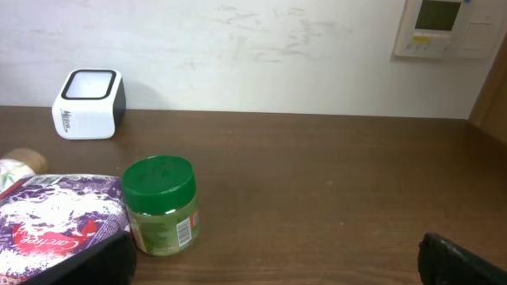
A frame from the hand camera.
Tell me the sideways distance I'd have to cover to line up with the purple-and-white packet @ (61, 209).
(a) 191 millimetres right
(b) 191 millimetres left
-> (b)
Tell me the sideways distance I'd have to cover to line up with the green-capped jar @ (159, 178).
(a) 109 millimetres right
(b) 109 millimetres left
-> (b)
What advance is still needed to bring the fingertips level with the purple-and-white packet @ (61, 209)?
(a) 312 millimetres
(b) 484 millimetres
(c) 129 millimetres
(d) 201 millimetres
-> (c)
Looking at this photo, what's the depth of the green-capped jar @ (159, 178)?
(a) 130 millimetres
(b) 265 millimetres
-> (b)
